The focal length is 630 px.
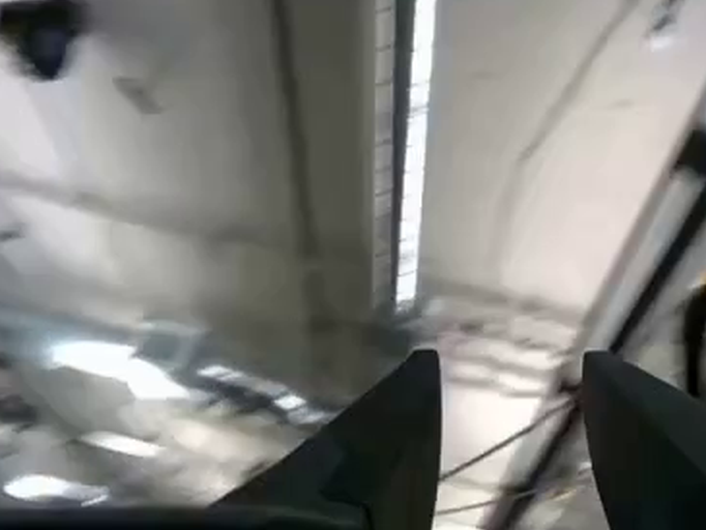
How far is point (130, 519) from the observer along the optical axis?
0.122ft

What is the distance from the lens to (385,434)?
0.240ft

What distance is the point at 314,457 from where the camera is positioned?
0.069m

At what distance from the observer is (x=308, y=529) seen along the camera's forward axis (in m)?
0.043

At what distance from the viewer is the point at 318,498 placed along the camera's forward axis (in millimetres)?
60

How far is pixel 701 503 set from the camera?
6.0 cm

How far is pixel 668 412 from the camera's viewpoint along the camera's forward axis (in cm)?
7.3

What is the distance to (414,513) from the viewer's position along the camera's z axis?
7.7 cm

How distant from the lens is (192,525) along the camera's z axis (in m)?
0.037
